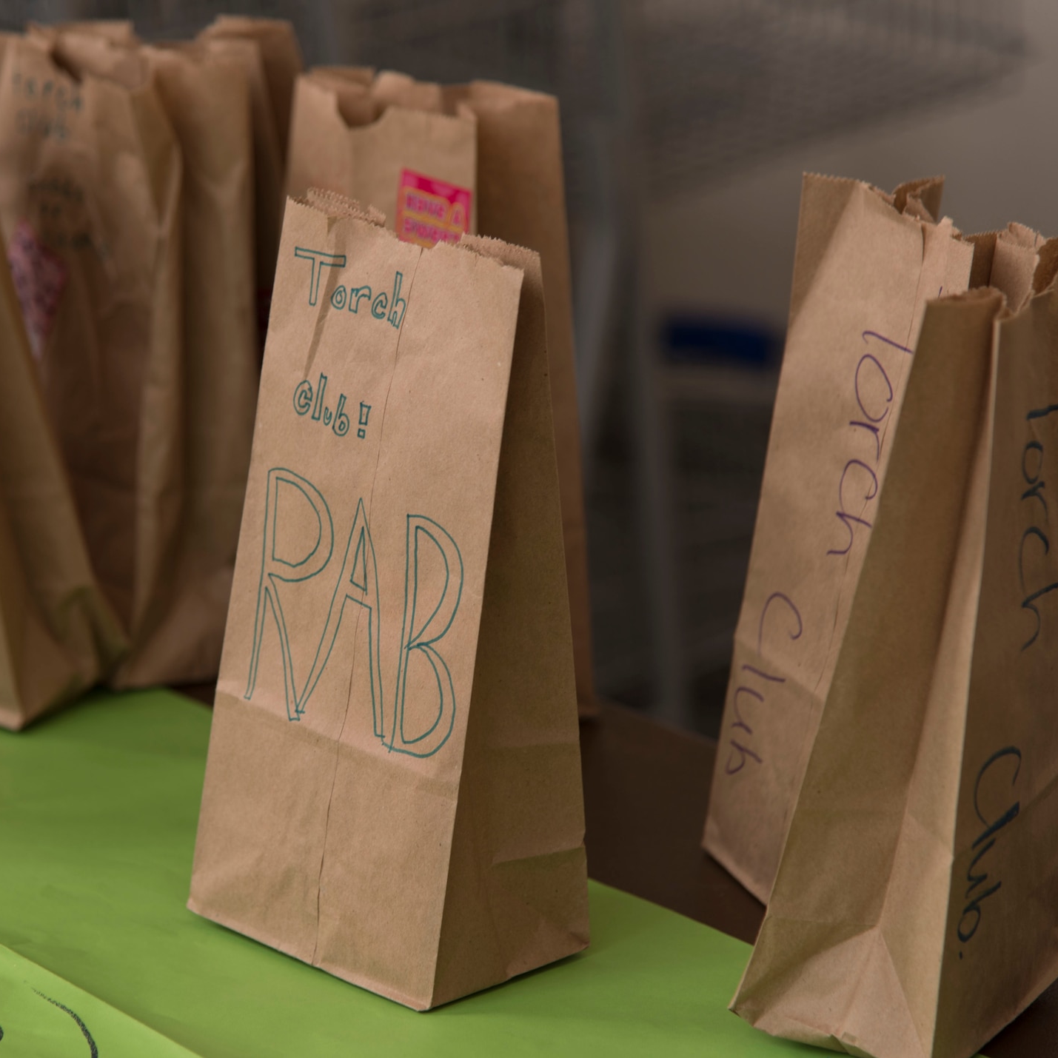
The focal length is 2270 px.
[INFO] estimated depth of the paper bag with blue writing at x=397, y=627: 77 cm.
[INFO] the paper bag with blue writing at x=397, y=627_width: 12 cm.
